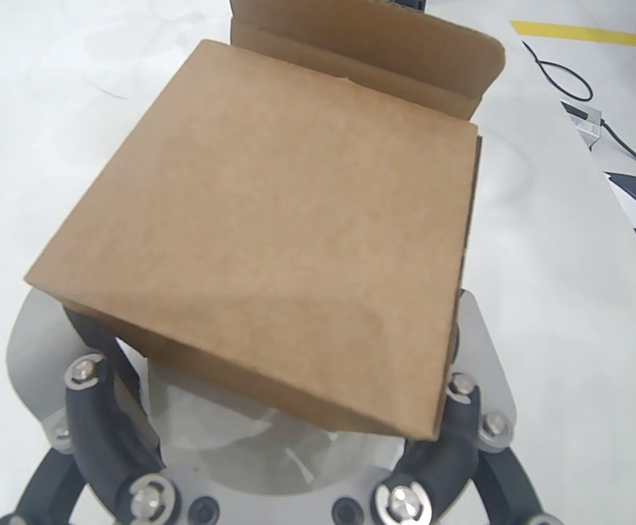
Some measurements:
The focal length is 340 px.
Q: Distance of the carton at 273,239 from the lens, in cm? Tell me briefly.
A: The carton at 273,239 appears at a camera distance of 8.2 centimeters.
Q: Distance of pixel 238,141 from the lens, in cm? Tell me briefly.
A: Pixel 238,141 appears at a camera distance of 9.3 centimeters.
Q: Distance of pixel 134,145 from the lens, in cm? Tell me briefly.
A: Pixel 134,145 appears at a camera distance of 8.9 centimeters.
